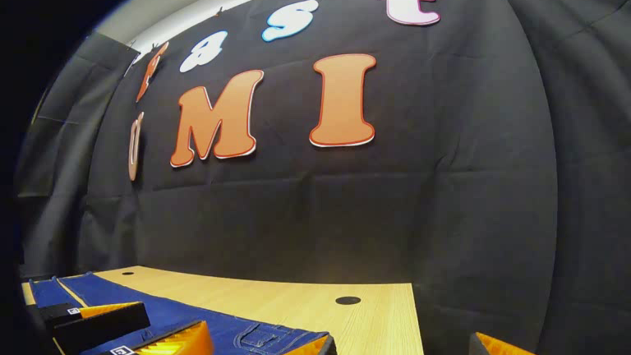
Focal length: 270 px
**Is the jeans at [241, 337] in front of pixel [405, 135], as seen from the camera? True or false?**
True

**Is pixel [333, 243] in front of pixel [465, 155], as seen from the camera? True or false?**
False

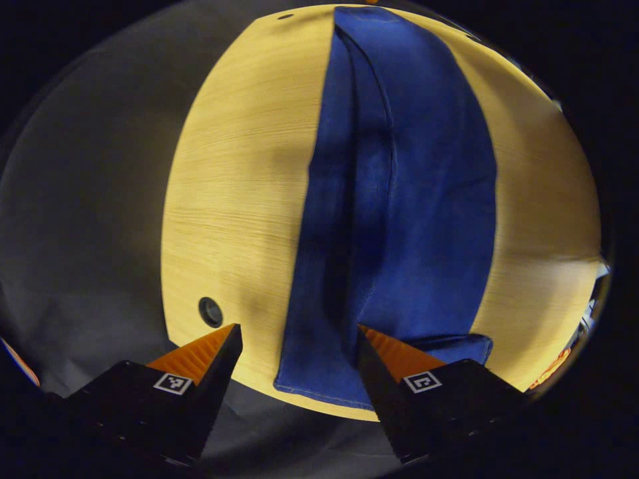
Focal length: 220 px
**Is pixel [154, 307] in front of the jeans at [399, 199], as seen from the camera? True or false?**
False

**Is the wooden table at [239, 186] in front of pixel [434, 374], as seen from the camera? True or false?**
False

